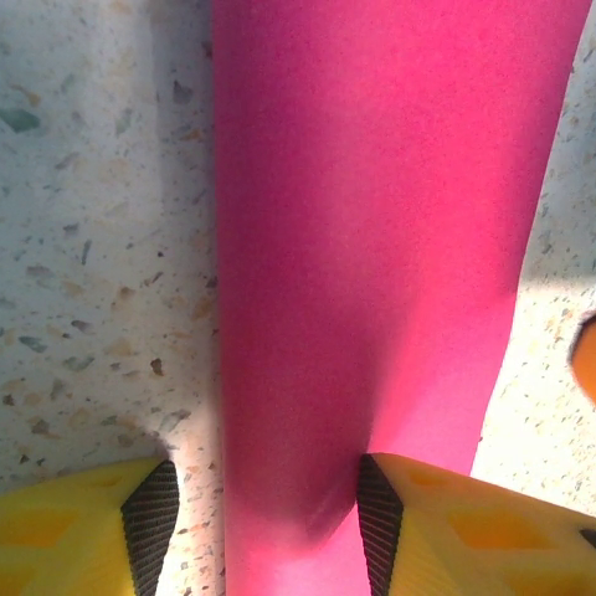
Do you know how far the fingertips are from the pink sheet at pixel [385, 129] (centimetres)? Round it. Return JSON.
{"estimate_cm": 7}

